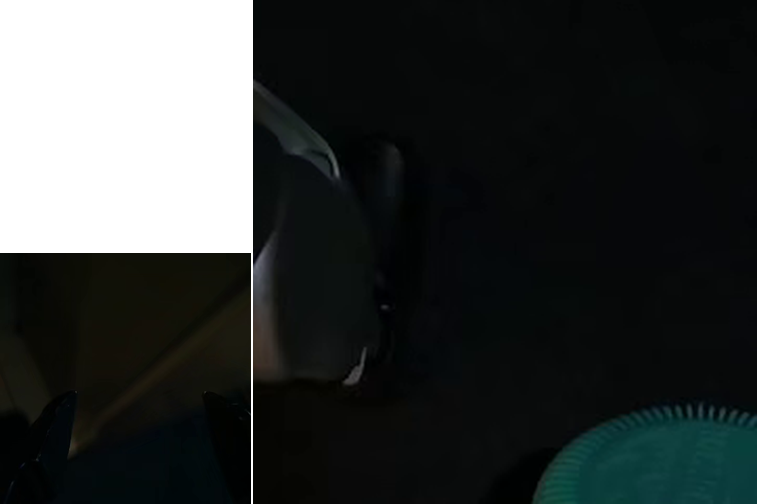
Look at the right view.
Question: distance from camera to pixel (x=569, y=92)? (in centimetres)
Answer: Its depth is about 57.4 cm.

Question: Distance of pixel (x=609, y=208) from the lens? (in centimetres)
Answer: The depth is 57.8 cm.

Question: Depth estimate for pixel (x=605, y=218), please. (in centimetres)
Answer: Roughly 57.8 cm.

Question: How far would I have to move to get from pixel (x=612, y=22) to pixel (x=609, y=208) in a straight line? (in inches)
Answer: The distance is about 4.8 in.

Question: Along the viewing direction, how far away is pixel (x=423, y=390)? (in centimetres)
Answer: Roughly 59.3 cm from the viewpoint.

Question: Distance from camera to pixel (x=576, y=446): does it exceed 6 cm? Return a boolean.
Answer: true

